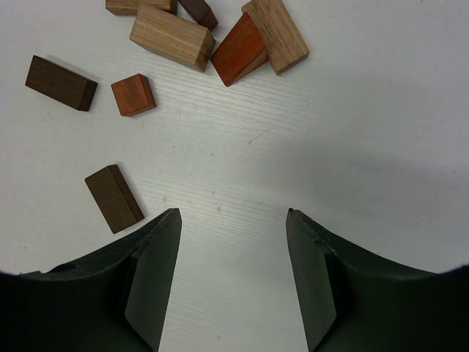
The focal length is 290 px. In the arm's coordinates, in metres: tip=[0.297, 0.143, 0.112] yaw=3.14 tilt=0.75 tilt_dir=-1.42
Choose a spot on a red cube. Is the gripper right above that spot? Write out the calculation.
Red cube: pixel (133, 94)
Spot straight below the gripper: (251, 183)
Error right in the picture: about -0.101 m
Error up in the picture: about 0.079 m
Picture right, in the arm's axes = (cos(yaw), sin(yaw)) = (cos(3.14), sin(3.14)) = (-1.000, 0.002)
Picture up, in the arm's axes = (-sin(yaw), cos(yaw)) = (-0.002, -1.000)
Move = error right * picture right + error up * picture up = -0.101 * (-1.000, 0.002) + 0.079 * (-0.002, -1.000) = (0.101, -0.079) m
New position = tip + move = (0.297, 0.143) + (0.101, -0.079) = (0.398, 0.064) m
Length of the move = sqrt(0.101^2 + (-0.079)^2) = 0.128 m
Lined up (within 0.02 m)? 0.128 >= 0.02, so no
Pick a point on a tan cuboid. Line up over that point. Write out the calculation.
Tan cuboid: pixel (172, 37)
Spot straight below the gripper: (251, 183)
Error right in the picture: about -0.058 m
Error up in the picture: about 0.118 m
Picture right, in the arm's axes = (cos(yaw), sin(yaw)) = (cos(3.14), sin(3.14)) = (-1.000, 0.002)
Picture up, in the arm's axes = (-sin(yaw), cos(yaw)) = (-0.002, -1.000)
Move = error right * picture right + error up * picture up = -0.058 * (-1.000, 0.002) + 0.118 * (-0.002, -1.000) = (0.058, -0.118) m
New position = tip + move = (0.297, 0.143) + (0.058, -0.118) = (0.355, 0.025) m
Length of the move = sqrt(0.058^2 + (-0.118)^2) = 0.131 m
Lined up to begin with (within 0.02 m)? 0.131 >= 0.02, so no
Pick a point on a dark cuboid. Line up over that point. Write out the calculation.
Dark cuboid: pixel (113, 199)
Spot straight below the gripper: (251, 183)
Error right in the picture: about -0.127 m
Error up in the picture: about -0.014 m
Picture right, in the arm's axes = (cos(yaw), sin(yaw)) = (cos(3.14), sin(3.14)) = (-1.000, 0.002)
Picture up, in the arm's axes = (-sin(yaw), cos(yaw)) = (-0.002, -1.000)
Move = error right * picture right + error up * picture up = -0.127 * (-1.000, 0.002) + (-0.014) * (-0.002, -1.000) = (0.127, 0.014) m
New position = tip + move = (0.297, 0.143) + (0.127, 0.014) = (0.424, 0.157) m
Length of the move = sqrt(0.127^2 + 0.014^2) = 0.128 m
Lined up to begin with (within 0.02 m)? 0.128 >= 0.02, so no
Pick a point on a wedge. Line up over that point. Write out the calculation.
Wedge: pixel (239, 53)
Spot straight below the gripper: (251, 183)
Error right in the picture: about -0.007 m
Error up in the picture: about 0.105 m
Picture right, in the arm's axes = (cos(yaw), sin(yaw)) = (cos(3.14), sin(3.14)) = (-1.000, 0.002)
Picture up, in the arm's axes = (-sin(yaw), cos(yaw)) = (-0.002, -1.000)
Move = error right * picture right + error up * picture up = -0.007 * (-1.000, 0.002) + 0.105 * (-0.002, -1.000) = (0.007, -0.105) m
New position = tip + move = (0.297, 0.143) + (0.007, -0.105) = (0.304, 0.038) m
Length of the move = sqrt(0.007^2 + (-0.105)^2) = 0.105 m
Lined up to begin with (within 0.02 m)? 0.105 >= 0.02, so no
